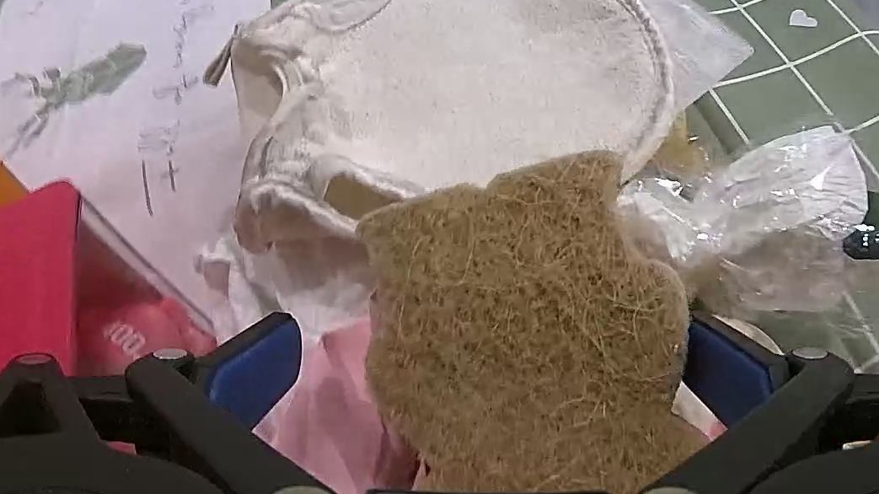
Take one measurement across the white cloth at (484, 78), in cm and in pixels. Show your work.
Physical size ≈ 14.8 cm
Opposite edges: (243, 131), (664, 40)
Apparent size = √((664 − 243)² + (131 − 40)²) = 431 px
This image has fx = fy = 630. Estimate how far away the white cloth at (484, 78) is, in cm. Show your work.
Depth = focal length × physical size ÷ apparent size = 630 × 14.8 ÷ 431 = 21.6 cm
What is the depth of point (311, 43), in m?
0.214
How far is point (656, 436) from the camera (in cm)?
11.8
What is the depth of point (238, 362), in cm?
10.6
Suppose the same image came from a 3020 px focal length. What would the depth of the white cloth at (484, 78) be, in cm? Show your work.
Depth = focal length × physical size ÷ apparent size = 3020 × 14.8 ÷ 431 = 103.7 cm
